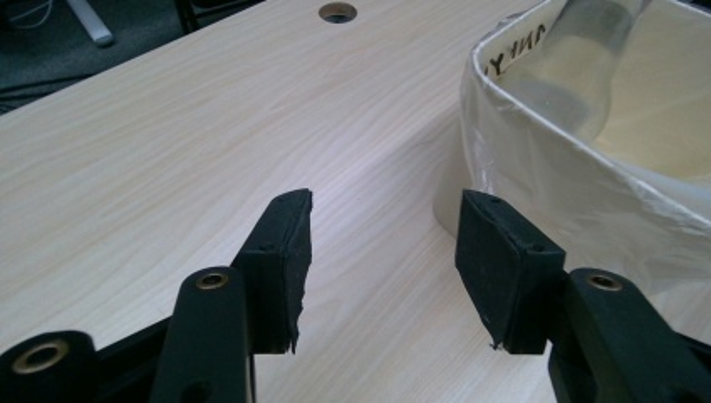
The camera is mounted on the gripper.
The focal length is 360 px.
Straight-line distance, the tub wall @ x=577, y=202 to the spot at x=542, y=175: 19 mm.
The depth of the spot at x=495, y=173 is 192 mm.
The picture puts the tub wall @ x=577, y=202 at a depth of 166 mm.
The depth of the spot at x=77, y=36 is 1427 mm.
